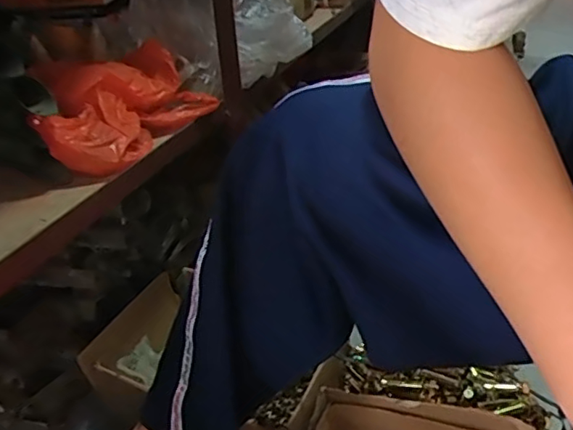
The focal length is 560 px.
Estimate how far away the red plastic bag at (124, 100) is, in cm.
69.4
